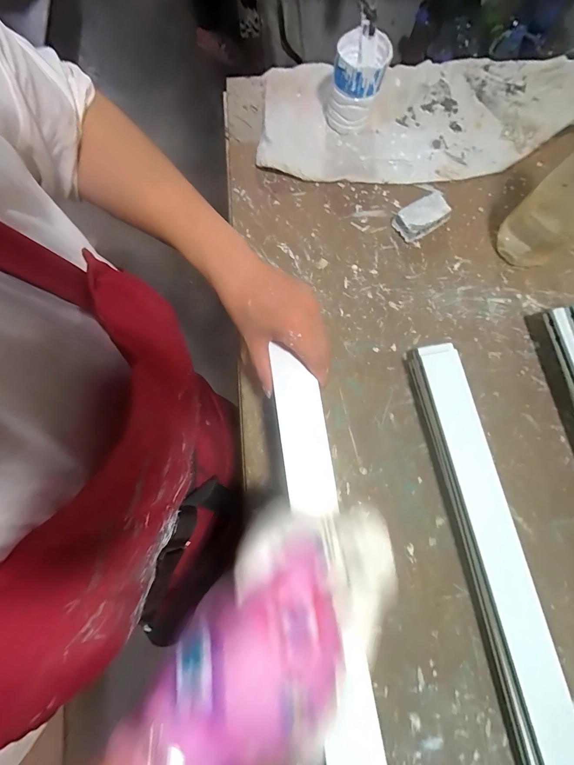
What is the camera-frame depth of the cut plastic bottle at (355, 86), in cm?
44.1
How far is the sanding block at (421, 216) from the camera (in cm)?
43.2
